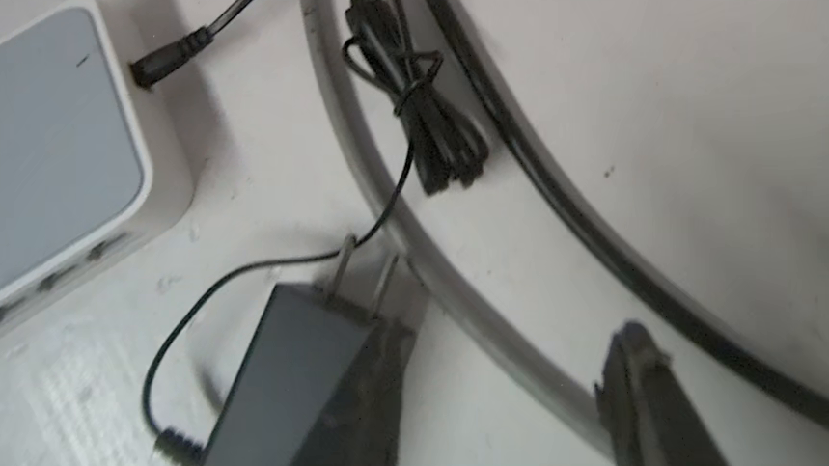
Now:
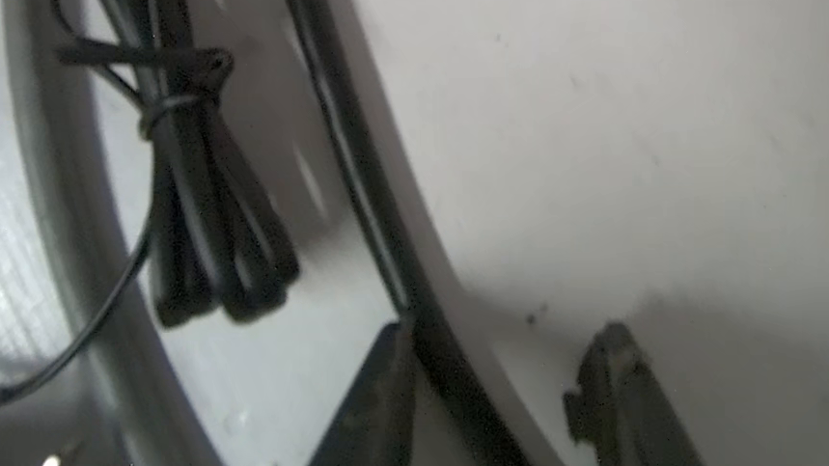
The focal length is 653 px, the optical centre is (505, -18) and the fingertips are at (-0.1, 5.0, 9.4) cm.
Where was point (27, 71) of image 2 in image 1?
[331, 93]
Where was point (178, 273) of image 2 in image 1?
[432, 163]
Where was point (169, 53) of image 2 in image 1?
[410, 62]
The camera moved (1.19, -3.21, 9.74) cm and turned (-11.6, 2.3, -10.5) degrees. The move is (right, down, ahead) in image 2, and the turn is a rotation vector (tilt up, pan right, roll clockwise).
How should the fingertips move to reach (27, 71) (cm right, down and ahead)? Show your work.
In image 1: (331, 93)
Lens distortion: small
Corrected for the turn = (331, 93) rotated by (11.6, -2.3, 10.5) degrees = (299, -75)
Parallax in x = 299 - 27 = 272 px
Pixels from centre = 299 - 505 = -206 px
Depth = (focal length * move right - pixels from centre * move ahead) / parallax = (653 * 1.19 - (-206) * 9.74) / 272 = (777.07 - (-2006.44)) / 272 = 2783.51 / 272 = 10.2 cm
Right of the camera = (x - centre x) * depth / focal length = (27 - 505) * 10.2 / 653 = -7.5 cm
Down from the camera = (y - centre y) * depth / focal length = (71 - (-18)) * 10.2 / 653 = 1.4 cm
From the fingertips = (right, down, depth) - fingertips = (-7.5, 1.4, 10.2) - (-0.1, 5.0, 9.4) = (-7.4, -3.6, 0.8) cm
Would the fingertips close on that exact spot? no
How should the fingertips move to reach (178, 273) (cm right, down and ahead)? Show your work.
In image 1: (432, 163)
Lens distortion: small
Corrected for the turn = (432, 163) rotated by (11.6, -2.3, 10.5) degrees = (389, 10)
Parallax in y = 10 - 273 = -263 px
Pixels from centre = 10 - (-18) = 28 px
Depth = (focal length * move down - pixels from centre * move ahead) / parallax = (653 * (-3.21) - 28 * 9.74) / (-263) = (-2096.13 - 272.72) / (-263) = -2368.85 / (-263) = 9.0 cm
Right of the camera ≈ -4.5 cm
Down from the camera ≈ 3.8 cm
From the fingertips = (right, down, depth) - fingertips = (-4.5, 3.8, 9.0) - (-0.1, 5.0, 9.4) = (-4.4, -1.2, -0.4) cm
Would the fingertips close on that exact spot? maybe
